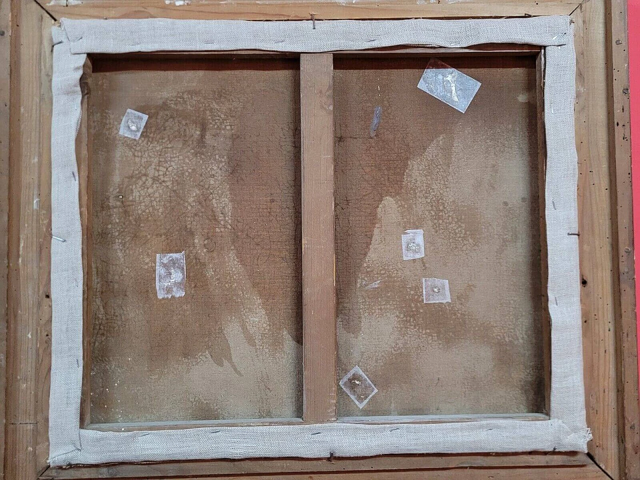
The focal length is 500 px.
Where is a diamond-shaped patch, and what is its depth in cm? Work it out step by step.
Pixel: (358, 386)
Edge pixels: (349, 372), (367, 401)
Size in the image = sqrt((367 - 349)^2 + (401 - 372)^2) = 34 px
Actual size ≈ 4.2 cm
Distance from the camera = focal length * actual size / size in the image = 500 * 4.2 / 34 = 61.8 cm
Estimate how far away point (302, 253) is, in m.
0.598
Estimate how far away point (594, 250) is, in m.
0.605
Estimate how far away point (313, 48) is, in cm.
60.1
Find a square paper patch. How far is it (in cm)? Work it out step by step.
Pixel: (448, 84)
Edge pixels: (424, 71), (473, 98)
Size in the image = sqrt((473 - 424)^2 + (98 - 71)^2) = 56 px
Actual size ≈ 7.0 cm
Distance from the camera = focal length * actual size / size in the image = 500 * 7.0 / 56 = 62.5 cm
